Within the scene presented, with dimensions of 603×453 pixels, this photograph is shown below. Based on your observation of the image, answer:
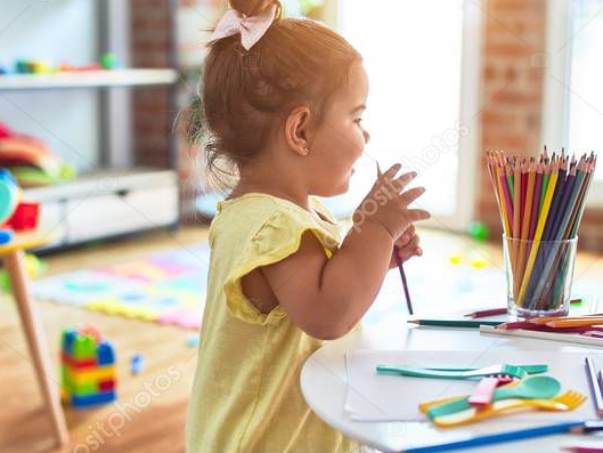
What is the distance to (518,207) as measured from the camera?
112 cm

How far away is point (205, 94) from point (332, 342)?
293mm

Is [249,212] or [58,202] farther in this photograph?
[58,202]

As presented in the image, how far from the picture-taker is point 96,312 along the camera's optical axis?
10.4 feet

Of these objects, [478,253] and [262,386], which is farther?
[478,253]

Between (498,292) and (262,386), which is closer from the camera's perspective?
(262,386)

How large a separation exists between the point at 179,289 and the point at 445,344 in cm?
243

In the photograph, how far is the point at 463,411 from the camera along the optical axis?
2.79 feet

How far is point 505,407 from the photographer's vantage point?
856 mm

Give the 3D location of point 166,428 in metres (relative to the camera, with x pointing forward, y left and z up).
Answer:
(2.22, 0.28, -0.43)

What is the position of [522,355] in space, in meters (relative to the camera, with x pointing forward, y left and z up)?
(1.02, -0.22, -0.13)

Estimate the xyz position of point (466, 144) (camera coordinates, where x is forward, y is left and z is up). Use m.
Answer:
(4.43, -0.70, 0.35)

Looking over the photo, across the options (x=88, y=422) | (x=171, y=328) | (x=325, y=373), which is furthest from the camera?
(x=171, y=328)

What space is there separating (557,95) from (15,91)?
2.12 m

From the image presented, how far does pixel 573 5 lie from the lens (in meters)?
4.08

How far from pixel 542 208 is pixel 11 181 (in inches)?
53.8

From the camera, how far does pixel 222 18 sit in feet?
3.59

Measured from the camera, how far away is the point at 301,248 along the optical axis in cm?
101

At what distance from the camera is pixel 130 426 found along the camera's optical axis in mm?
2239

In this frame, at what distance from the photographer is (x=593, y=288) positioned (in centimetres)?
343

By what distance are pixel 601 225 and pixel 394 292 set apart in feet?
3.90

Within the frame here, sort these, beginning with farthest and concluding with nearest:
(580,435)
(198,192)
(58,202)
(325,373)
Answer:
(198,192) > (58,202) > (325,373) > (580,435)

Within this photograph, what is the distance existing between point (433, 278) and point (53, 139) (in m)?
1.73
